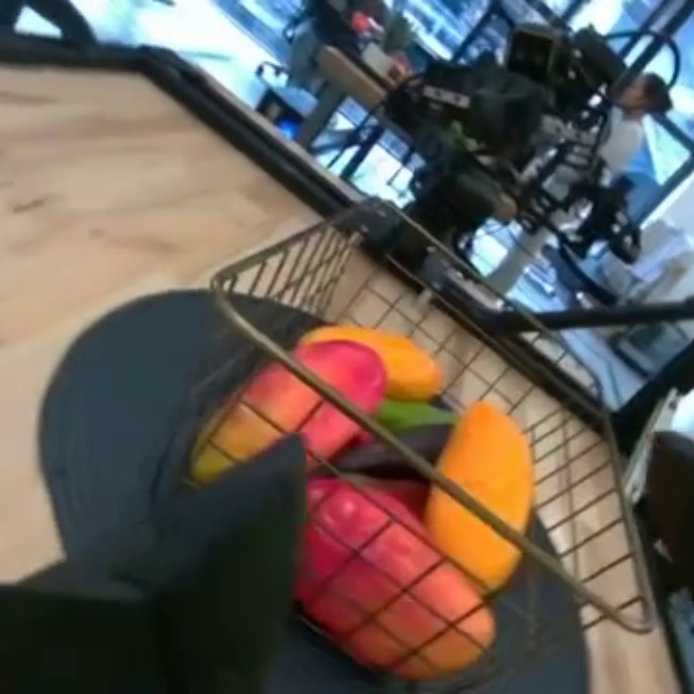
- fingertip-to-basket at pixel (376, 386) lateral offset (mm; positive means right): -36
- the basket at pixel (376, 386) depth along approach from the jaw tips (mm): 231
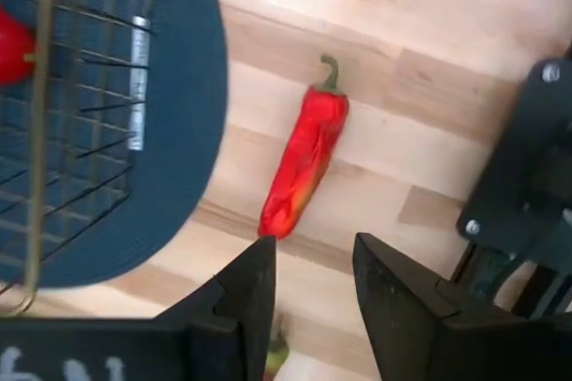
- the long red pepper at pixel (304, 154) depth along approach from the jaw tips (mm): 128
